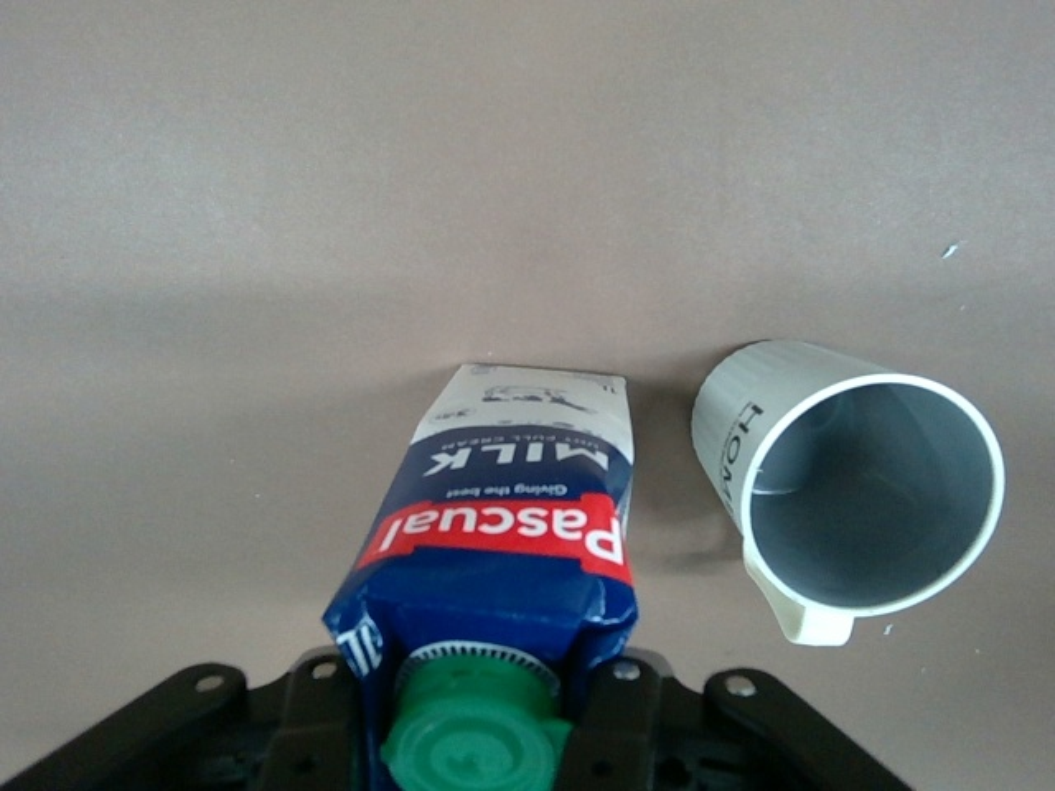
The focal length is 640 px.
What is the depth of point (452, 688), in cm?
11.0
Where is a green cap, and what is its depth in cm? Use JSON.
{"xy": [478, 725], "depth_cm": 10.7}
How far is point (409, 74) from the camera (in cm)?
26.5
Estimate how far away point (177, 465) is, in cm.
31.1
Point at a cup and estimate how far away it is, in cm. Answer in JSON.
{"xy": [854, 470], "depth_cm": 27.2}
